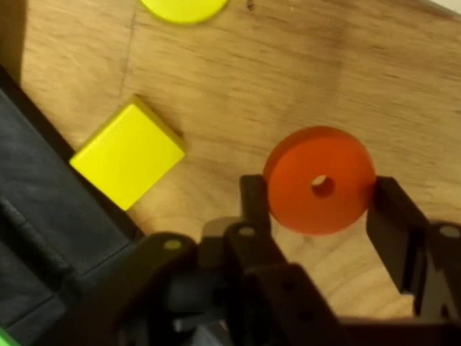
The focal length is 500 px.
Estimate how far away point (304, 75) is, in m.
0.19
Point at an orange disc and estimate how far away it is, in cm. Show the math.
Pixel: (319, 170)
Edge pixels: (310, 128), (331, 233)
Size in the image = √((331 − 310)² + (233 − 128)²) = 107 px
Physical size ≈ 3.7 cm
Depth = focal length × physical size / size in the image = 500 × 3.7 / 107 = 17.3 cm
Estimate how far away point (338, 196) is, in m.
0.17
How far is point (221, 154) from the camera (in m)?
0.20
